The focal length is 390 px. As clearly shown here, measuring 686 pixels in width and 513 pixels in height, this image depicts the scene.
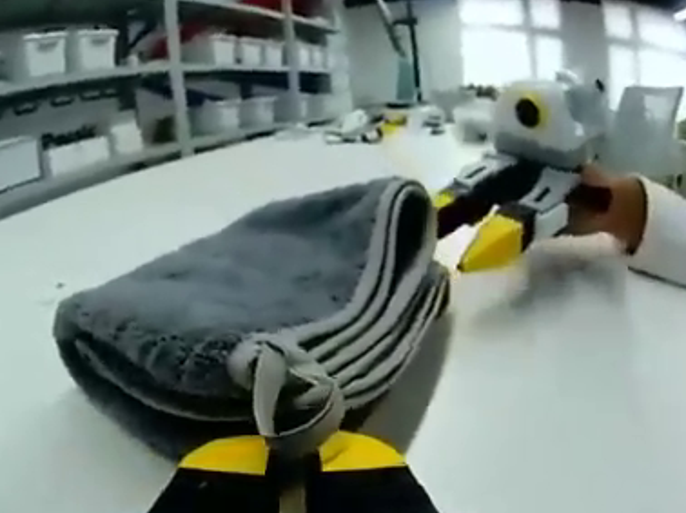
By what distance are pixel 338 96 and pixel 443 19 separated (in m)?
2.178

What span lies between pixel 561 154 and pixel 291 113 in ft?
11.753

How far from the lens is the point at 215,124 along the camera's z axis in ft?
9.307

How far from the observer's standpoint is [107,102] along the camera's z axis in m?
2.294

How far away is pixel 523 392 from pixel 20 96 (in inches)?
108.49

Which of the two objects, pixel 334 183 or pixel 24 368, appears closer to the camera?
pixel 24 368

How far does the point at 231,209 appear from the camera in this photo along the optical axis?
0.513 meters

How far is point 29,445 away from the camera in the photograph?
13.2cm

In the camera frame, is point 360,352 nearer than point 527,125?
Yes

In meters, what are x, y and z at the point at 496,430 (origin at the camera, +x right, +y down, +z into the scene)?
(0.074, 0.080, 0.158)

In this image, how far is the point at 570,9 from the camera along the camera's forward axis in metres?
3.881

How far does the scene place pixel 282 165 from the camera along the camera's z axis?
83.1 centimetres

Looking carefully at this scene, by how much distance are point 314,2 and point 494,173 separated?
202.98 inches

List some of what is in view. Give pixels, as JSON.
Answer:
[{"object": "folded towel", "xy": [262, 294]}]

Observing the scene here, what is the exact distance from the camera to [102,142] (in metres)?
2.027

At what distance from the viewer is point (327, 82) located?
175.23 inches

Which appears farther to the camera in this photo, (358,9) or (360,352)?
(358,9)

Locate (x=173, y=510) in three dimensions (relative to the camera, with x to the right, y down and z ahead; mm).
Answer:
(-33, 53, 62)
